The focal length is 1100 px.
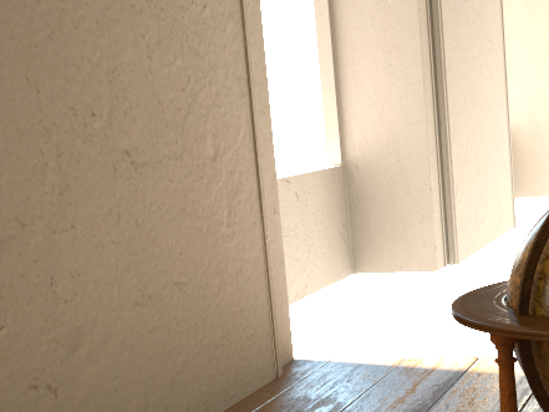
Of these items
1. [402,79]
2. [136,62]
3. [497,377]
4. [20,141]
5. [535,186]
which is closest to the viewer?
[20,141]

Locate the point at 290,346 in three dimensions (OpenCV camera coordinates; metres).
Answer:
(0.11, 0.98, 7.60)

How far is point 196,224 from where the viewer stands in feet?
20.5

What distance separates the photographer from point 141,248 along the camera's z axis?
18.7 feet

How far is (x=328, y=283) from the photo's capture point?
1083 centimetres

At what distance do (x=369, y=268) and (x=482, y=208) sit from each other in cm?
199

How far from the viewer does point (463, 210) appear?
39.0ft

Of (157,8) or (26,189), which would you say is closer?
(26,189)

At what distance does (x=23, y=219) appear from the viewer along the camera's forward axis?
15.8ft

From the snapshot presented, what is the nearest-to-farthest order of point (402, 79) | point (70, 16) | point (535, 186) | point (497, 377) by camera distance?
point (70, 16), point (497, 377), point (402, 79), point (535, 186)

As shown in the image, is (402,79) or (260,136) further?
(402,79)

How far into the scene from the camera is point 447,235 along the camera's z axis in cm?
1150

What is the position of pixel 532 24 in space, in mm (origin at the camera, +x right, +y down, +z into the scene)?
(4228, -2970, 18235)

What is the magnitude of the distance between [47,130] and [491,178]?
8.91 metres

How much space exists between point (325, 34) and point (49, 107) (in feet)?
21.5

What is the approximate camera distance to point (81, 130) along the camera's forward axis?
5.26 metres

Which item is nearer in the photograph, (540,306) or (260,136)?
(540,306)

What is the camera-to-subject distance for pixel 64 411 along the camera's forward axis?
4.98 m

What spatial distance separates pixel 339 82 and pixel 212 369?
5.58 meters

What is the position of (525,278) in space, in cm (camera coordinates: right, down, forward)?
(79, 23, 342)

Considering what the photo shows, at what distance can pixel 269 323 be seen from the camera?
23.2 feet

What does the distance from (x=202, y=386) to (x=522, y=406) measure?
1.78 m

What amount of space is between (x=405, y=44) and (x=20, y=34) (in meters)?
6.66
